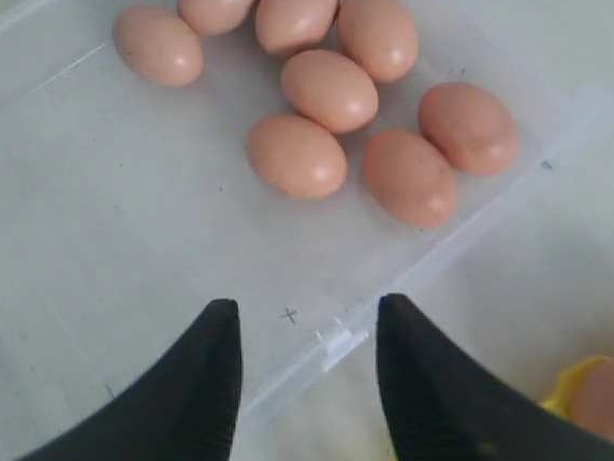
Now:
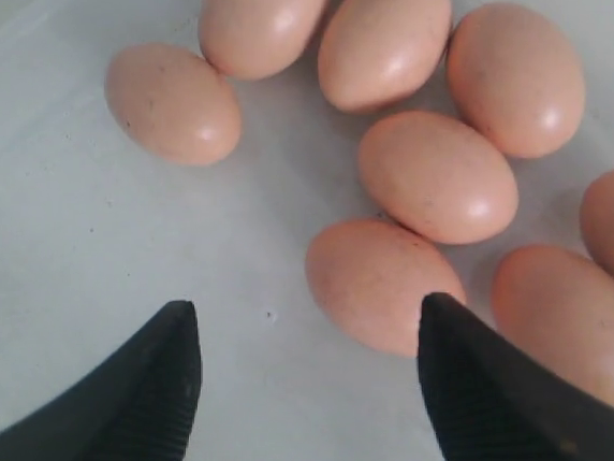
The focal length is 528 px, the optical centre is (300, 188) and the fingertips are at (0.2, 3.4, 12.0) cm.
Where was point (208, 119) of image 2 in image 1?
[182, 52]
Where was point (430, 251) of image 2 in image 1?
[326, 134]
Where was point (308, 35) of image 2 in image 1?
[249, 6]
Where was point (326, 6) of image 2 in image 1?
out of view
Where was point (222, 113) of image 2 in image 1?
[192, 49]
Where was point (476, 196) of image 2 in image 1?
[353, 97]
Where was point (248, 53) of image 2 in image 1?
[210, 14]
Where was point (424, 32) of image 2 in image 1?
[321, 1]
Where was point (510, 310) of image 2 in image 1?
[373, 167]
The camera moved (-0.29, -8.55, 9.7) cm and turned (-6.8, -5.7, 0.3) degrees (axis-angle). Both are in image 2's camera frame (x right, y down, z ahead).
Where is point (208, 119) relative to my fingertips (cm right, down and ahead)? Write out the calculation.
Match in image 1: (182, 52)
Lens distortion: small
Without the rotation = (182, 52) rotated by (6.8, 5.7, -0.3) degrees = (232, -14)
Parallax in y = -14 - 119 = -133 px
Pixels from centre = -14 - 188 = -202 px
Depth = (focal length · move down - pixels from centre · move ahead) / parallax = (528 · (-8.55) - (-202) · 9.7) / (-133) = (-4514.4 - (-1959.4)) / (-133) = -2555 / (-133) = 19.2 cm
Right of the camera = (x - centre x) · depth / focal length = (208 - 300) · 19.2 / 528 = -3.3 cm
Down from the camera = (y - centre y) · depth / focal length = (119 - 188) · 19.2 / 528 = -2.5 cm
From the fingertips = (right, down, depth) - fingertips = (-3.3, -2.5, 19.2) - (0.2, 3.4, 12.0) = (-3.5, -5.9, 7.2) cm
If I closed now, would that point be between the fingertips? no
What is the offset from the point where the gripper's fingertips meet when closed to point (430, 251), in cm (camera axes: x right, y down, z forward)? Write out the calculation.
Match in image 1: (326, 134)
Lens distortion: small
Without the rotation = (326, 134) rotated by (6.8, 5.7, -0.3) degrees = (380, 68)
Parallax in y = 68 - 251 = -183 px
Pixels from centre = 68 - 188 = -120 px
Depth = (focal length · move down - pixels from centre · move ahead) / parallax = (528 · (-8.55) - (-120) · 9.7) / (-183) = (-4514.4 - (-1164)) / (-183) = -3350.4 / (-183) = 18.3 cm
Right of the camera = (x - centre x) · depth / focal length = (430 - 300) · 18.3 / 528 = 4.5 cm
Down from the camera = (y - centre y) · depth / focal length = (251 - 188) · 18.3 / 528 = 2.2 cm
From the fingertips = (right, down, depth) - fingertips = (4.5, 2.2, 18.3) - (0.2, 3.4, 12.0) = (4.3, -1.2, 6.3) cm
If I closed now, would that point be between the fingertips? no
